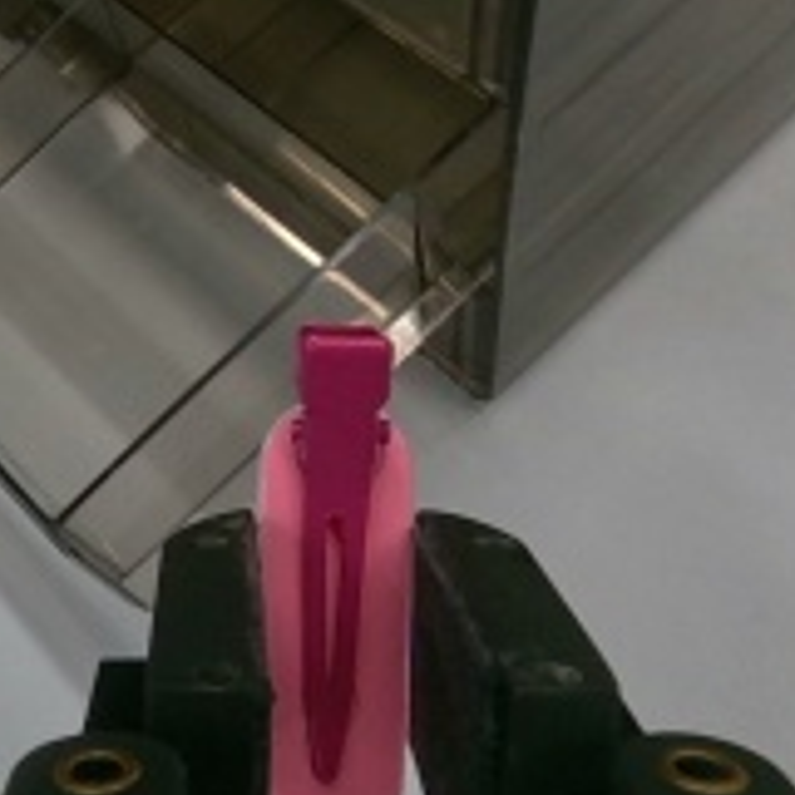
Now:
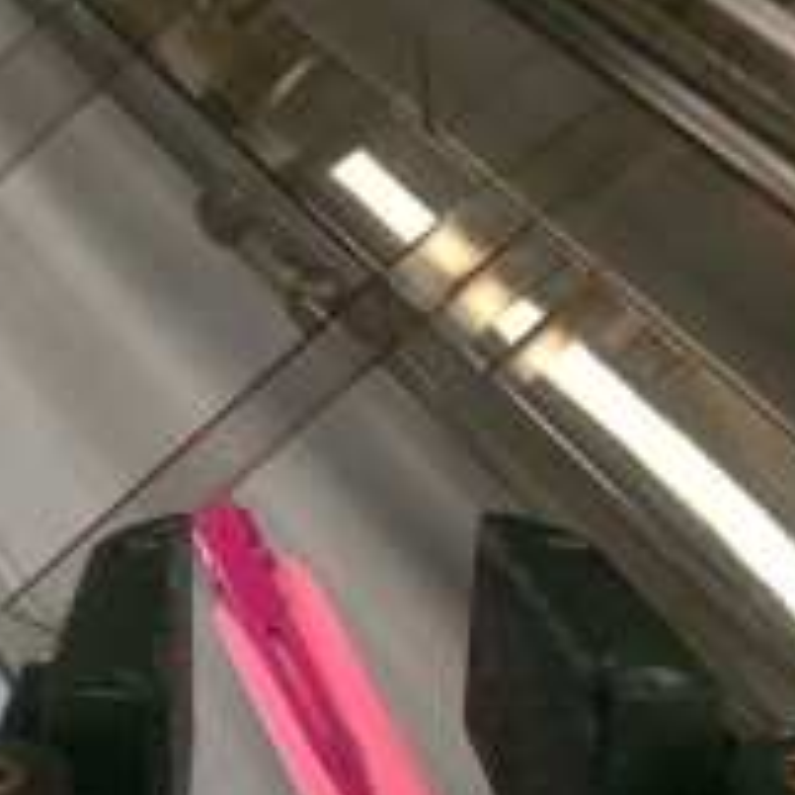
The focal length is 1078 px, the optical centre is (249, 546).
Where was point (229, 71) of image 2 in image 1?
out of view
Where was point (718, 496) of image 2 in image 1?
hidden
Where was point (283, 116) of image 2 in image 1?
out of view
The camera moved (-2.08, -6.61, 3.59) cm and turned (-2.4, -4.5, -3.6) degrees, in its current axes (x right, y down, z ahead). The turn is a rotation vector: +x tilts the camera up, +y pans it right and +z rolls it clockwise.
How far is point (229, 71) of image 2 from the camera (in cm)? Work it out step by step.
Same point in image 1: out of view, so can't triangulate
Estimated depth ≈ 21.5 cm
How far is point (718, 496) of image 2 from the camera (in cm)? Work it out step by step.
Same point in image 1: hidden, so can't triangulate
Estimated depth ≈ 16.8 cm
